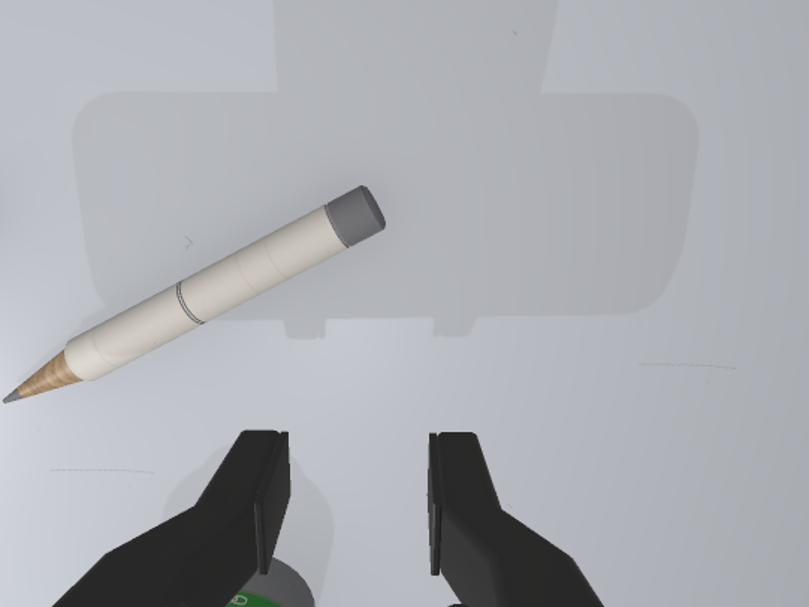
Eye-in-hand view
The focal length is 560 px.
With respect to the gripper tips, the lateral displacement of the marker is 1.6 inches left.
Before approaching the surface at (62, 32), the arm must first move 3.0 inches left and 3.8 inches up.
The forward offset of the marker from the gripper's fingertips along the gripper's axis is 1.3 inches.
